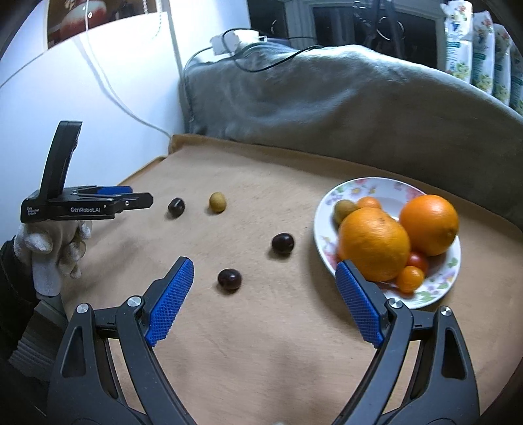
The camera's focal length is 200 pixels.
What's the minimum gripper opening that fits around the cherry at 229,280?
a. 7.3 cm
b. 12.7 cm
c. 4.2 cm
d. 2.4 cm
d
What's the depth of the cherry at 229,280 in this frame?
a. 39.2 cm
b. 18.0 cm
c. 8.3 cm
b
